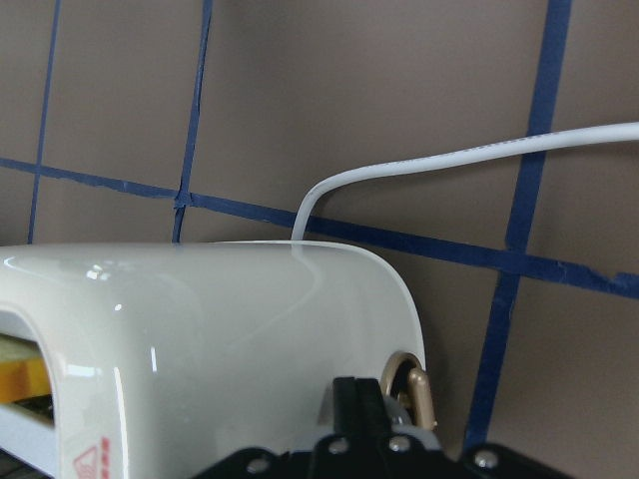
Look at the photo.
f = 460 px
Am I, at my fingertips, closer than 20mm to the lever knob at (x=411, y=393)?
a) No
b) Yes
a
